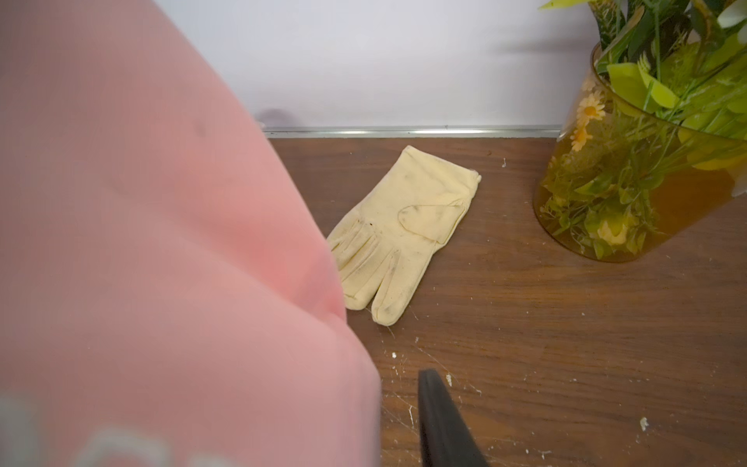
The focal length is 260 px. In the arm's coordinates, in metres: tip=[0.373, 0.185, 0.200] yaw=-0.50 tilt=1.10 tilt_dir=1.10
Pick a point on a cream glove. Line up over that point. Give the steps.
Cream glove: at (385, 240)
Going straight down, the gripper lands at: (399, 418)
Error right in the picture ≈ -0.013 m
Error up in the picture ≈ 0.179 m
Picture right, in the arm's axes = (cos(yaw), sin(yaw)) = (cos(-0.50), sin(-0.50)) = (0.878, -0.479)
Picture up, in the arm's axes = (-sin(yaw), cos(yaw)) = (0.479, 0.878)
Move = error right * picture right + error up * picture up = -0.013 * (0.878, -0.479) + 0.179 * (0.479, 0.878) = (0.074, 0.163) m
Goal = tip + move = (0.373, 0.185) + (0.074, 0.163) = (0.447, 0.348) m
Length of the move = sqrt(0.074^2 + 0.163^2) = 0.179 m
Already lined up (within 0.02 m)? 0.179 >= 0.02, so no
